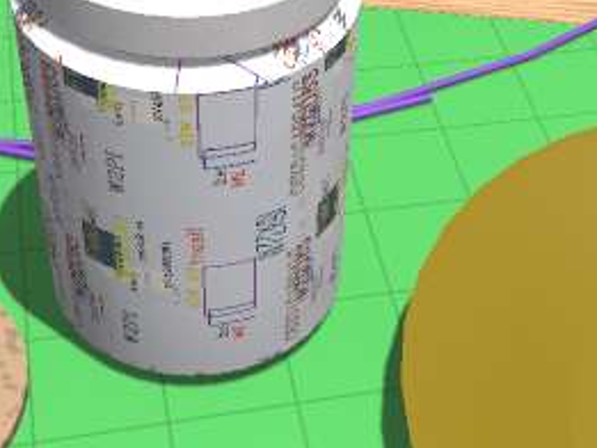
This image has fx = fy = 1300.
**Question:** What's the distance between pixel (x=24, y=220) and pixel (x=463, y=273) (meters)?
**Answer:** That's roughly 0.135 m.

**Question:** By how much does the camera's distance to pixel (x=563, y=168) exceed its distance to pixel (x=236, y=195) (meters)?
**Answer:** 0.085 m farther.

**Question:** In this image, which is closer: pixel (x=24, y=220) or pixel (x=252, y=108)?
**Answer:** Pixel (x=252, y=108) is in front.

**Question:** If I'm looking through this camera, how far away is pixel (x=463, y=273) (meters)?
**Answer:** It's roughly 0.364 m from the lens.

